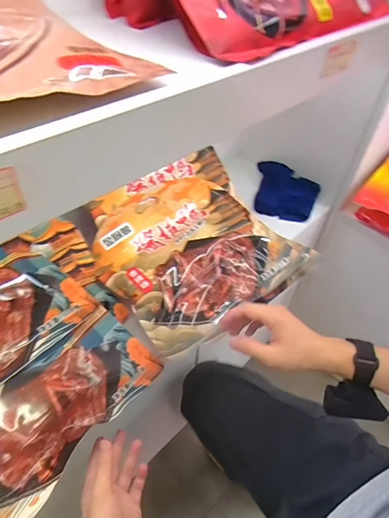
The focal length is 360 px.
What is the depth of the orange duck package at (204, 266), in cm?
65.5
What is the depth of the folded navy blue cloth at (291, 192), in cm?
94.4
